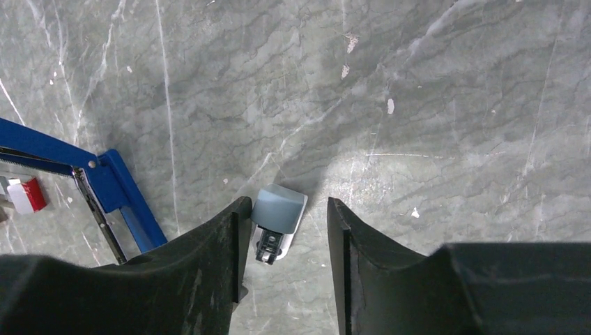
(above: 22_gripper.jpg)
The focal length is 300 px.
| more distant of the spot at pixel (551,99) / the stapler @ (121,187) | stapler @ (121,187) |
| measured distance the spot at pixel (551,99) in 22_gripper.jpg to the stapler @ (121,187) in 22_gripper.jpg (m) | 0.302 |
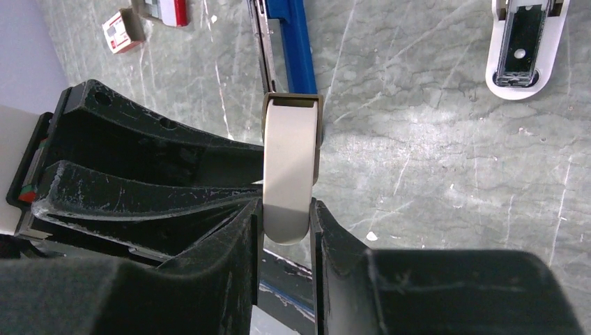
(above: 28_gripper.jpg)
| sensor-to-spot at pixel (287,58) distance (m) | 0.228 |
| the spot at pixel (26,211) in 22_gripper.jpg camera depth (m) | 0.315 |
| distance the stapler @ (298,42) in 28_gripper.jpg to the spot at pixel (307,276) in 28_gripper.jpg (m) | 0.244 |
